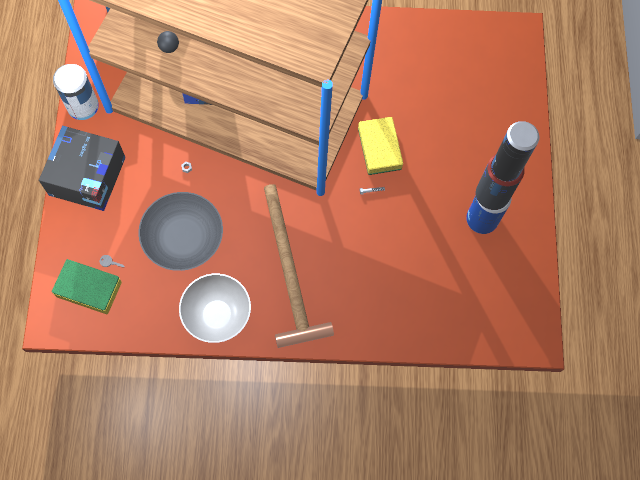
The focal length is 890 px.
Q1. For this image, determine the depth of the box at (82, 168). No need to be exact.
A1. 6 feet or so.

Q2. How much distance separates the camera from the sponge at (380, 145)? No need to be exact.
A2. Estimated at 6 feet.

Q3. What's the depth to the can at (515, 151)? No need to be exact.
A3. Maybe 5 feet.

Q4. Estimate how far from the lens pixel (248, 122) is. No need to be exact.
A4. Estimated at 6 feet.

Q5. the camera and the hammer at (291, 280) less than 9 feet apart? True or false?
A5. true

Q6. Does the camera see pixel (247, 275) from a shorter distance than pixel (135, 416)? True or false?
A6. true

